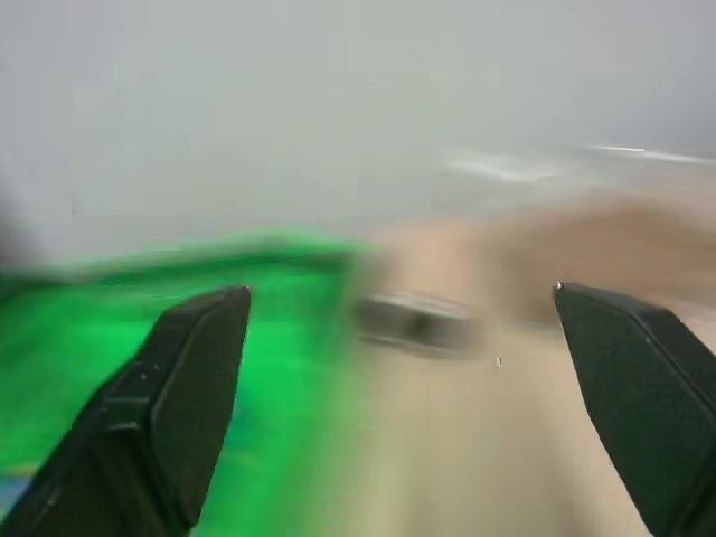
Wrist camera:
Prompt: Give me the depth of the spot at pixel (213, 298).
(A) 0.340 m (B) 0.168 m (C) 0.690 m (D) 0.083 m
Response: D

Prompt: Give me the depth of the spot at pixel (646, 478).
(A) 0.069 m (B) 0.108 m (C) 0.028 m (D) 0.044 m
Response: A

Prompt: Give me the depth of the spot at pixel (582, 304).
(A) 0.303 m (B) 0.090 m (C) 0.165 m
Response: B

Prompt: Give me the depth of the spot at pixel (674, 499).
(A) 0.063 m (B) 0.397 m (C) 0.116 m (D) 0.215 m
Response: A

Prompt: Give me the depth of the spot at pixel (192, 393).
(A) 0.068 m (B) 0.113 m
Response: A

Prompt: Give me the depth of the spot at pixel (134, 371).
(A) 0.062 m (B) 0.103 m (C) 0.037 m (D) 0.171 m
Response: A

